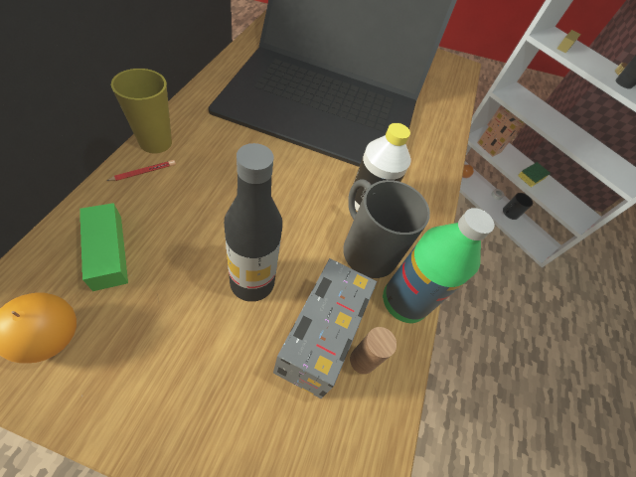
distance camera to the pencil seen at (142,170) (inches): 21.4
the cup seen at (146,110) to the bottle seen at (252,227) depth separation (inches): 6.4
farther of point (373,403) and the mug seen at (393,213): mug seen at (393,213)
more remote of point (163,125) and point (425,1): point (425,1)
